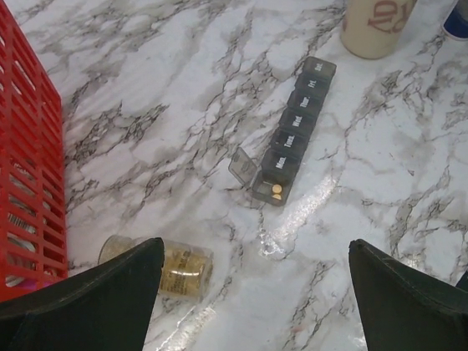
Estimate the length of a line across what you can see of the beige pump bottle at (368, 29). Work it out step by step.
Actual size ~ 7.3 cm
Endpoints: (343, 29), (402, 29)
Size in the image = 402 - 343 = 59 px
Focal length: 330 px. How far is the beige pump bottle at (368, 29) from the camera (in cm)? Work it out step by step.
Depth = focal length * actual size / size in the image = 330 * 7.3 / 59 = 40.8 cm
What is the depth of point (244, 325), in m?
0.311
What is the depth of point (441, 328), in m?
0.069
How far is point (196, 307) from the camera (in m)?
0.315
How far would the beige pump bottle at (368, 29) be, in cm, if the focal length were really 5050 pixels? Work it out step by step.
Depth = focal length * actual size / size in the image = 5050 * 7.3 / 59 = 624.8 cm
